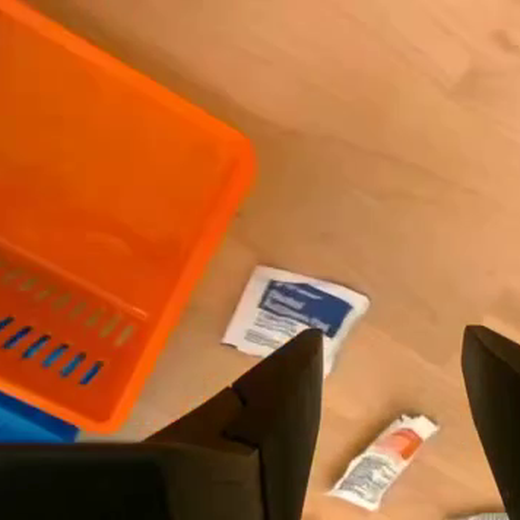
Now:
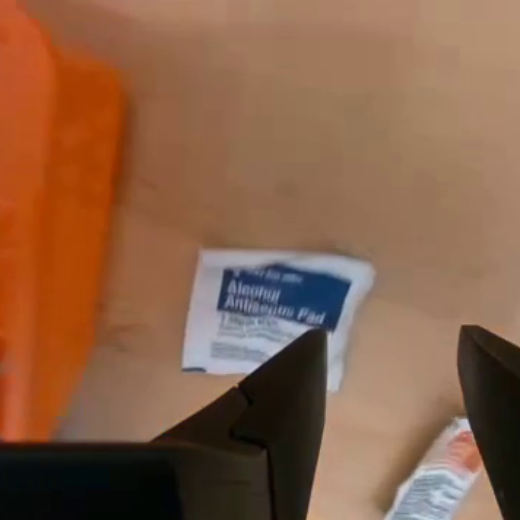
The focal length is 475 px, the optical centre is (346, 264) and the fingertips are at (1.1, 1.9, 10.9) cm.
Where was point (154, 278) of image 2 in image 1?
[221, 276]
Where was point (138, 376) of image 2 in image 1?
[189, 343]
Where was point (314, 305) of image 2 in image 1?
[323, 317]
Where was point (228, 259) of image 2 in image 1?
[274, 274]
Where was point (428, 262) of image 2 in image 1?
[405, 304]
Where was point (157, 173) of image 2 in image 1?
[245, 209]
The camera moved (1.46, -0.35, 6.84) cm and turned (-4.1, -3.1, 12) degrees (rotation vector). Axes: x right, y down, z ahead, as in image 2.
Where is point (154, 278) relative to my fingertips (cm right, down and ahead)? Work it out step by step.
Match in image 1: (221, 276)
Lens distortion: small
Corrected for the turn = (221, 276) rotated by (4.1, 3.1, -12) degrees = (250, 265)
Parallax in x = 250 - 154 = 96 px
Pixels from centre = 250 - 346 = -96 px
Depth = (focal length * move right - pixels from centre * move ahead) / parallax = (475 * 1.46 - (-96) * 6.84) / 96 = (693.5 - (-656.64)) / 96 = 1350.14 / 96 = 14.1 cm
Right of the camera = (x - centre x) * depth / focal length = (154 - 346) * 14.1 / 475 = -5.7 cm
Down from the camera = (y - centre y) * depth / focal length = (278 - 264) * 14.1 / 475 = 0.4 cm
From the fingertips = (right, down, depth) - fingertips = (-5.7, 0.4, 14.1) - (1.1, 1.9, 10.9) = (-6.8, -1.5, 3.2) cm
Between the fingers? no
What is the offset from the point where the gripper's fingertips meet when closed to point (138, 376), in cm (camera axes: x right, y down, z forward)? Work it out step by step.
Match in image 1: (189, 343)
Lens distortion: small
Corrected for the turn = (189, 343) rotated by (4.1, 3.1, -12) degrees = (234, 335)
Parallax in x = 234 - 138 = 96 px
Pixels from centre = 234 - 346 = -112 px
Depth = (focal length * move right - pixels from centre * move ahead) / parallax = (475 * 1.46 - (-112) * 6.84) / 96 = (693.5 - (-766.08)) / 96 = 1459.58 / 96 = 15.2 cm
Right of the camera = (x - centre x) * depth / focal length = (138 - 346) * 15.2 / 475 = -6.7 cm
Down from the camera = (y - centre y) * depth / focal length = (376 - 264) * 15.2 / 475 = 3.6 cm
From the fingertips = (right, down, depth) - fingertips = (-6.7, 3.6, 15.2) - (1.1, 1.9, 10.9) = (-7.8, 1.7, 4.3) cm
Between the fingers? no
